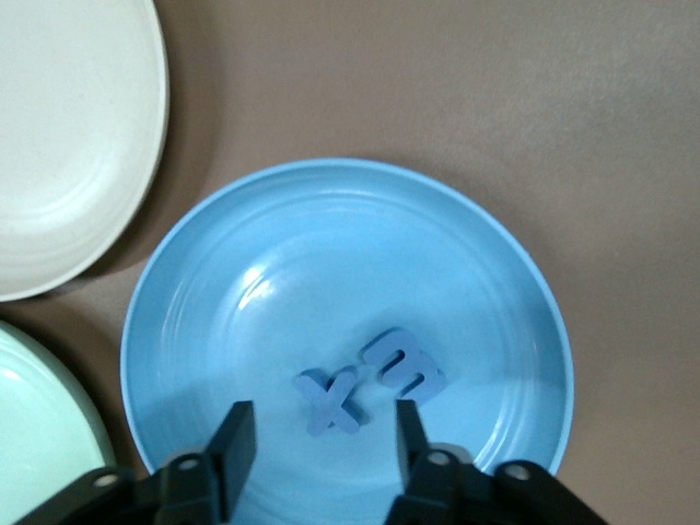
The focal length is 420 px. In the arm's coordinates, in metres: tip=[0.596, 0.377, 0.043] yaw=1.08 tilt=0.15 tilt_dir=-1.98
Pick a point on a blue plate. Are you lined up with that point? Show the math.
Blue plate: at (273, 273)
Where the gripper would land: (337, 386)
Offset right in the picture ≈ -0.030 m
Offset up in the picture ≈ 0.051 m
Picture right, in the arm's axes = (cos(yaw), sin(yaw)) = (cos(1.08), sin(1.08)) = (0.471, 0.882)
Picture up, in the arm's axes = (-sin(yaw), cos(yaw)) = (-0.882, 0.471)
Move = offset right × picture right + offset up × picture up = -0.030 × (0.471, 0.882) + 0.051 × (-0.882, 0.471) = (-0.059, -0.002) m
New position = tip + move = (0.596, 0.377) + (-0.059, -0.002) = (0.537, 0.375) m
Length of the move = √((-0.059)² + (-0.002)²) = 0.059 m
Lined up (within 0.02 m)? 0.059 ≥ 0.02, so no
